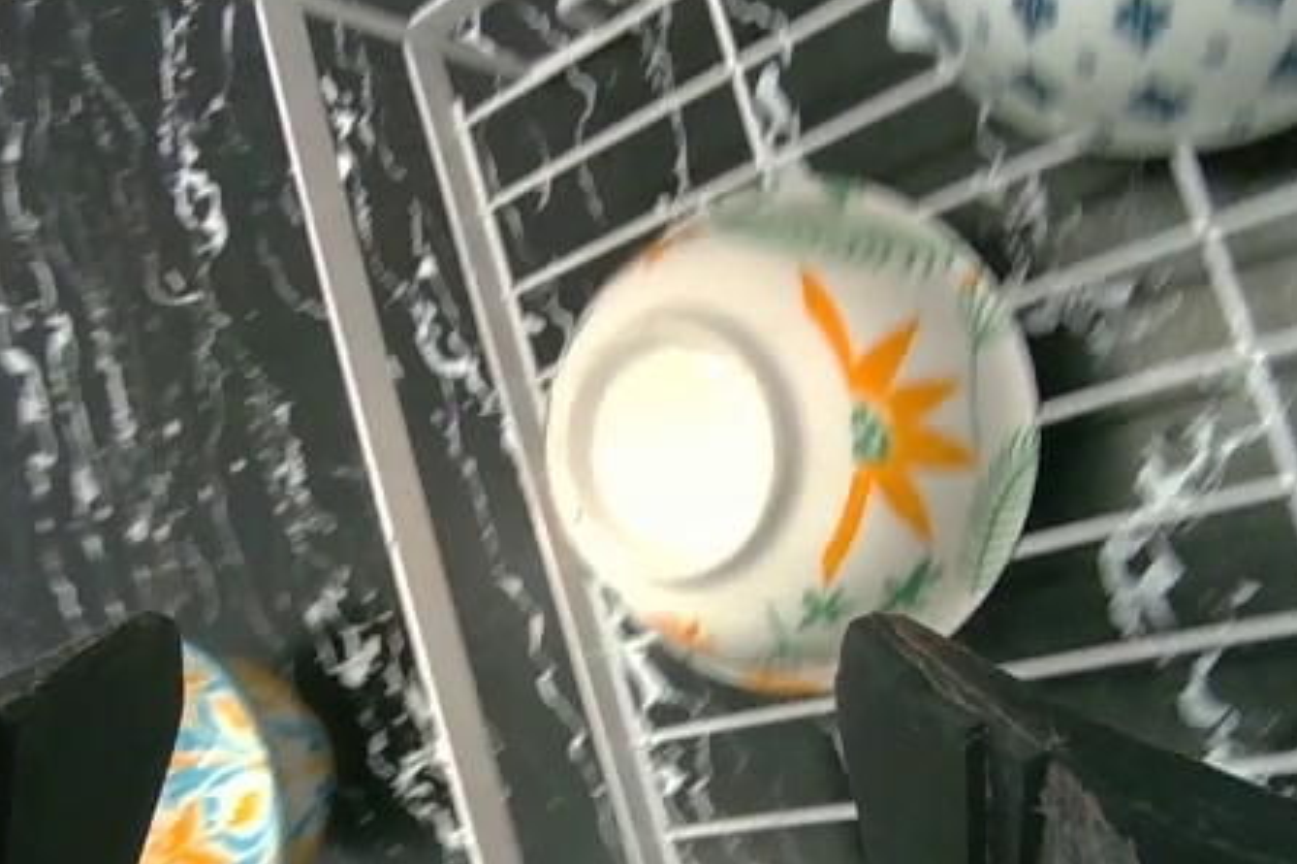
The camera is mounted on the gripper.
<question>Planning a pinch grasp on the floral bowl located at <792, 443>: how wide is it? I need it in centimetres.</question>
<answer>about 10.6 cm</answer>
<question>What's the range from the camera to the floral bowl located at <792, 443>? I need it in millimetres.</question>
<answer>about 222 mm</answer>
